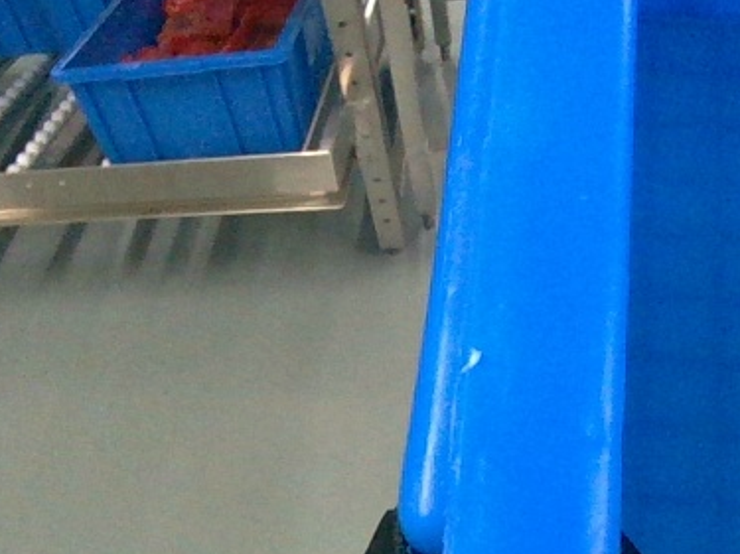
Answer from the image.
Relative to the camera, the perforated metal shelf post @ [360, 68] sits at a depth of 1186 mm.
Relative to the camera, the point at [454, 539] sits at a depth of 66 mm.
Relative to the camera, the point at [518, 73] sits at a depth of 81 mm.
